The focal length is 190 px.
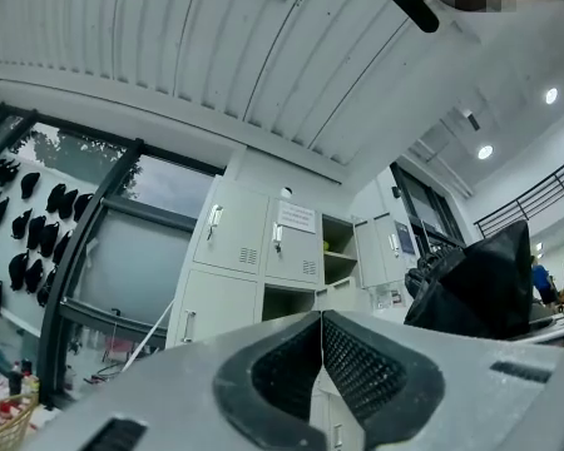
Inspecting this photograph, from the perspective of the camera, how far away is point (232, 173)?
1591mm

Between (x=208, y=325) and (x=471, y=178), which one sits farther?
(x=471, y=178)

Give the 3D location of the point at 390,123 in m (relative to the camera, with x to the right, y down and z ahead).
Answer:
(1.007, -0.991, 1.477)

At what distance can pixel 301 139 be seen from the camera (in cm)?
191.7

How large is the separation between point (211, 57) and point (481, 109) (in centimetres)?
590.3

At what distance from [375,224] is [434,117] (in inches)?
46.84

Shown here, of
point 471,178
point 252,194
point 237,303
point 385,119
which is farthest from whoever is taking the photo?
point 471,178

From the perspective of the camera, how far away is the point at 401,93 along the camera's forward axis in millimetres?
1255

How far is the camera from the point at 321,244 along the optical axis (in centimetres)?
100.0

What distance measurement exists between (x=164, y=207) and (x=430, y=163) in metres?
5.978

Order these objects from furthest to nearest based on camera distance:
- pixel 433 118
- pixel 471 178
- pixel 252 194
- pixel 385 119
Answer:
pixel 471 178, pixel 385 119, pixel 433 118, pixel 252 194

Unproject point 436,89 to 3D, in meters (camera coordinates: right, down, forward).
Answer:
(1.241, -1.155, 1.031)

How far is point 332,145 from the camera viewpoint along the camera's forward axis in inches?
75.99

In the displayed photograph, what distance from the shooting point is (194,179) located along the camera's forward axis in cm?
183.6

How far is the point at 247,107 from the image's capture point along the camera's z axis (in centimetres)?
166.3

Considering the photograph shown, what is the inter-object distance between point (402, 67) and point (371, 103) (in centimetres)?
43.7

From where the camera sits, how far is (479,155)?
11.903 ft

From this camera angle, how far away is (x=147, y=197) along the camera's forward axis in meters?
1.571

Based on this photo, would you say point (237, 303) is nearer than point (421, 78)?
Yes

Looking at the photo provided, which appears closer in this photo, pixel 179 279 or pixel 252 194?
pixel 179 279

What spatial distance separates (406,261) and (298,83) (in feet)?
7.248

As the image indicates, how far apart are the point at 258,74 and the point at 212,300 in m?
1.713

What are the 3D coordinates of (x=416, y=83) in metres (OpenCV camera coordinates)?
(1.097, -1.233, 1.112)
